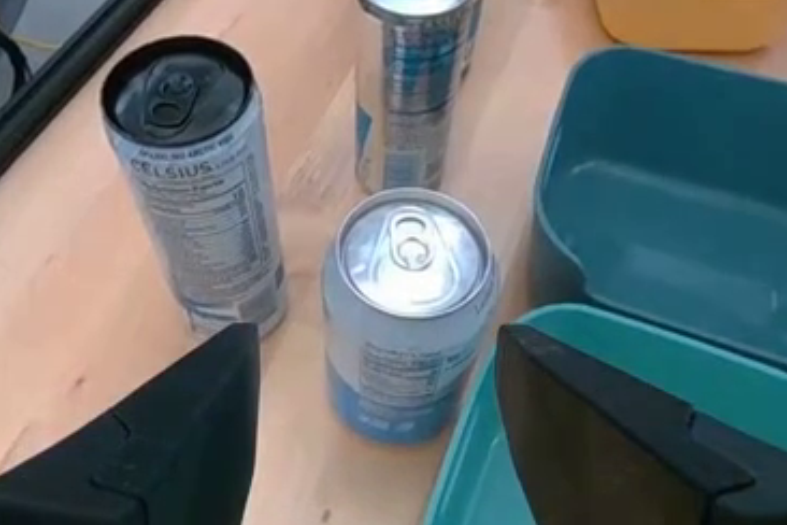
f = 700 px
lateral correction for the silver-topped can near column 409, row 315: Right.
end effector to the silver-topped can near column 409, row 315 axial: 12 centimetres.
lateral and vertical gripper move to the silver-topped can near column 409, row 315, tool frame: Right 2 centimetres; down 5 centimetres.
